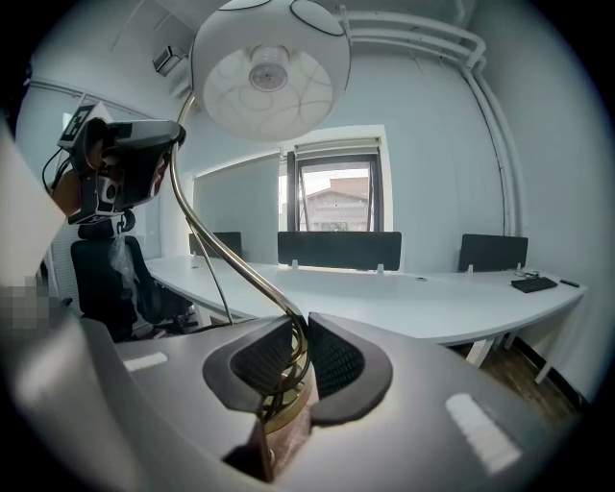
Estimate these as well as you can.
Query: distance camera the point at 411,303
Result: 453 mm.
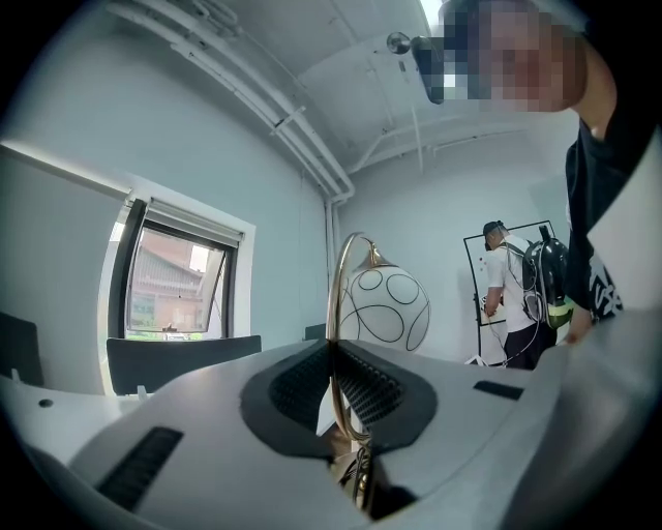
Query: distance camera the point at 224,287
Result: 1046 mm.
